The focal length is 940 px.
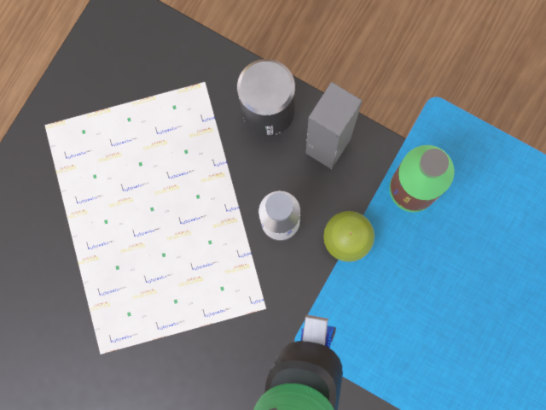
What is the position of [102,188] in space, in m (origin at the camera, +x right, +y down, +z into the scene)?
(-0.214, -0.021, 1.177)

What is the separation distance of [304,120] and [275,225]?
0.191 m

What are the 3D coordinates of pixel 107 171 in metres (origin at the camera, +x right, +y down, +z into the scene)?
(-0.208, -0.042, 1.180)

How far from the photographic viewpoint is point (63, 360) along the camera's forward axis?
1.149 meters

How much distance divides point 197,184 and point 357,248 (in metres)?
0.219

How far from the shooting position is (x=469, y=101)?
2.014 metres

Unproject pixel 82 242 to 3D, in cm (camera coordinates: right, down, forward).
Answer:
(-23.7, 4.6, 116.8)

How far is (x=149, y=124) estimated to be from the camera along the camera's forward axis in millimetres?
1188

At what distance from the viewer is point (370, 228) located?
3.676 ft

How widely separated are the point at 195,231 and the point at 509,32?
1.133m

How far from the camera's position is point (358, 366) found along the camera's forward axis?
114.1cm

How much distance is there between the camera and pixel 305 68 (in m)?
2.030

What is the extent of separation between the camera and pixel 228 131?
1185 mm

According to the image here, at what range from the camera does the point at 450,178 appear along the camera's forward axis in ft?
3.410

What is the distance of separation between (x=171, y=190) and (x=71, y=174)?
0.129m

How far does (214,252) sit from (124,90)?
237mm

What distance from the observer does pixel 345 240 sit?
110.7 centimetres

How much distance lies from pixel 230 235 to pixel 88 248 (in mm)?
178
